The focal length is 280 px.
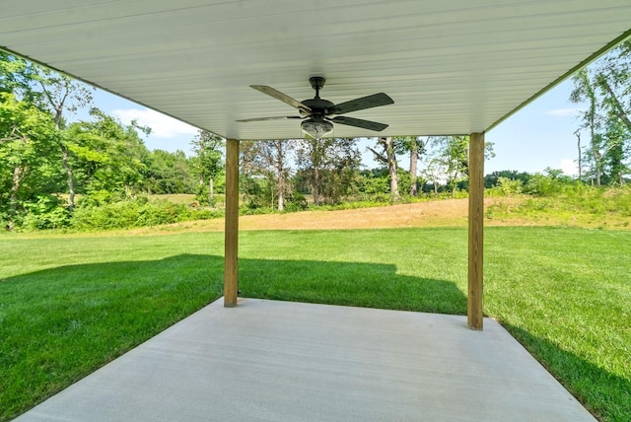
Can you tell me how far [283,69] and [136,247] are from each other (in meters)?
7.24

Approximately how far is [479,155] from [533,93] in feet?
3.09

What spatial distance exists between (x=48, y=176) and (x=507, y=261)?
13.9m

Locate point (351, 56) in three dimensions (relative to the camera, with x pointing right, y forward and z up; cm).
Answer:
(19, 149, 81)

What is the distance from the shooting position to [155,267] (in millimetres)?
5266

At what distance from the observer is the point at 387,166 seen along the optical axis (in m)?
12.8

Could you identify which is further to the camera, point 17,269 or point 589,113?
point 589,113

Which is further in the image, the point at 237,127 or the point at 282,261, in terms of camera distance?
the point at 282,261

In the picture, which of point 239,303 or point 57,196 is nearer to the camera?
point 239,303

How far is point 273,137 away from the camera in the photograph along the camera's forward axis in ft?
11.2

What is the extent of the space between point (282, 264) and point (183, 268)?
180 cm

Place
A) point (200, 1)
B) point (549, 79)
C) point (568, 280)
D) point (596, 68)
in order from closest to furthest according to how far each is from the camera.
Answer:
point (200, 1), point (549, 79), point (568, 280), point (596, 68)

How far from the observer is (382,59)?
1516 mm

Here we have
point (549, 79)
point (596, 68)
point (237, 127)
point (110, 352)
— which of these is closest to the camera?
point (549, 79)

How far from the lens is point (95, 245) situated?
24.5 feet

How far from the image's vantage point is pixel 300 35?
4.25 feet

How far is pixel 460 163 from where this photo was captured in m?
12.5

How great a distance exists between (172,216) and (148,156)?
7.54 metres

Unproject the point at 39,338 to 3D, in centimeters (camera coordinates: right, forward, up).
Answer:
(-245, 253, -113)

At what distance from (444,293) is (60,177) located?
1331 centimetres

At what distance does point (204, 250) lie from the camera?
6.83 meters

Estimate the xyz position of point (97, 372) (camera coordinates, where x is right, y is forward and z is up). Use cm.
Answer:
(-156, 203, -115)

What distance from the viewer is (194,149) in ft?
49.0
